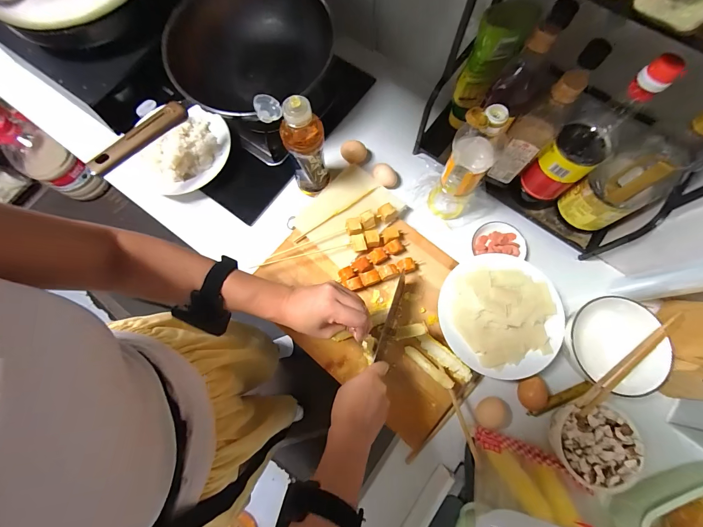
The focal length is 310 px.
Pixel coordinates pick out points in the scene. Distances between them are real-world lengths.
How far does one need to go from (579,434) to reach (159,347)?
0.606m

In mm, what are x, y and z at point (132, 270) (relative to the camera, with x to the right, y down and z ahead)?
(-236, 8, 335)

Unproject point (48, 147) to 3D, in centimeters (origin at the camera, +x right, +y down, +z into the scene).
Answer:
(-117.0, -44.8, 120.1)

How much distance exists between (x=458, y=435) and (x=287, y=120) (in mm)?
575

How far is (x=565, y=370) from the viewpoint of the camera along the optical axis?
1.819ft

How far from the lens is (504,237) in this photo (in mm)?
604

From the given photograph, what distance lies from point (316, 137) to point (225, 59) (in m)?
0.314

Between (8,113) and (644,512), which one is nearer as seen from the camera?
(644,512)

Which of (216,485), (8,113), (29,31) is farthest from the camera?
(8,113)

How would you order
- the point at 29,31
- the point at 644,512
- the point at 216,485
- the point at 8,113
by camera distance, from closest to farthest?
the point at 216,485
the point at 644,512
the point at 29,31
the point at 8,113

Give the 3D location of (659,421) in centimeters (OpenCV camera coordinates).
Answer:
(51.6, 26.6, 52.8)

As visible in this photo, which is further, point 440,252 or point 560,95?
point 440,252

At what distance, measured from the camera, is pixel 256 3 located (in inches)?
23.87

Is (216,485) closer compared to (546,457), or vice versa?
(216,485)

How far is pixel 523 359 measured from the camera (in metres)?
0.517

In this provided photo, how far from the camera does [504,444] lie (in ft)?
1.625

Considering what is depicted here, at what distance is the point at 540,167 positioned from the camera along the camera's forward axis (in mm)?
526

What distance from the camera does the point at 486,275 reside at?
0.545 metres

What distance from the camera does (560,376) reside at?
553mm

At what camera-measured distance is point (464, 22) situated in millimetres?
438

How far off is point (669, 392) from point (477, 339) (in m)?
0.337

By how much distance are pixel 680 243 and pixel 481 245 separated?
273 mm

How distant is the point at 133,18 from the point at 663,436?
1224 mm
